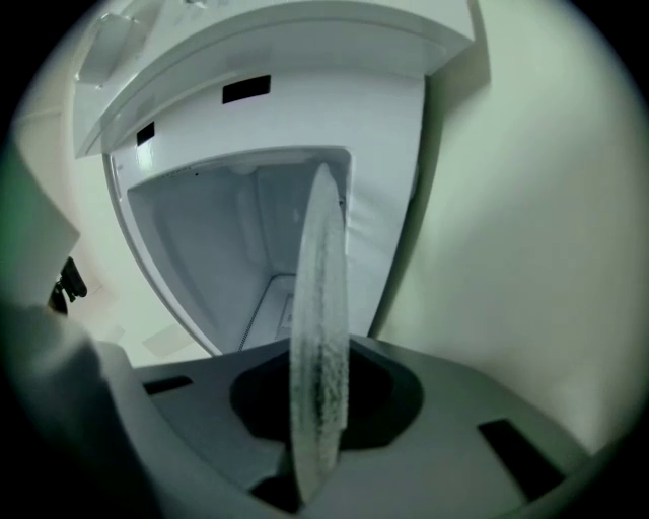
the depth at the surface at [265, 295] in inches? Round it. -> 14 inches
the depth at the surface at [365, 255] in inches? Round it. -> 4 inches
the depth at the surface at [275, 277] in inches? Round it. -> 16 inches
